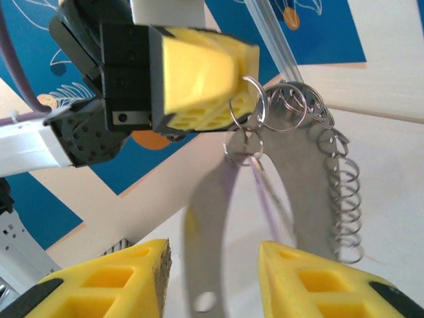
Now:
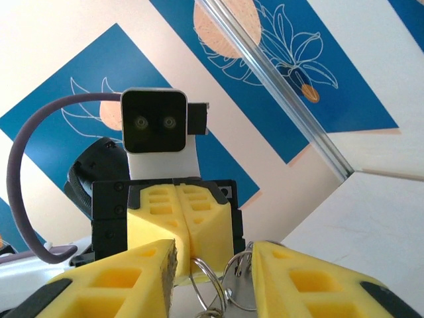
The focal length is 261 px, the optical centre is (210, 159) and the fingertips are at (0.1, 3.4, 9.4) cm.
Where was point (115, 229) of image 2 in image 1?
[127, 78]
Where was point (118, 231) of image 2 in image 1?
[131, 80]
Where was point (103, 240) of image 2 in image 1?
[115, 88]
